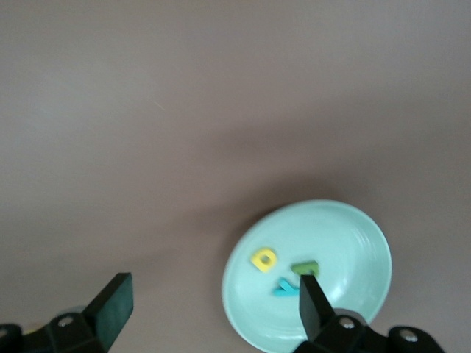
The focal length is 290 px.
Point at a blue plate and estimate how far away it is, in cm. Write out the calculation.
Location: (324, 238)
Endpoints: (223, 303), (386, 242)
Size in pixels = √((386 − 223)² + (303 − 242)²) = 174 px
True size ≈ 19.6 cm
Depth = focal length × true size / size in pixels = 290 × 19.6 / 174 = 32.7 cm
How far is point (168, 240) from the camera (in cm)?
31.4
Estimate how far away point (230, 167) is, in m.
0.304
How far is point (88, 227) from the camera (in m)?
0.300
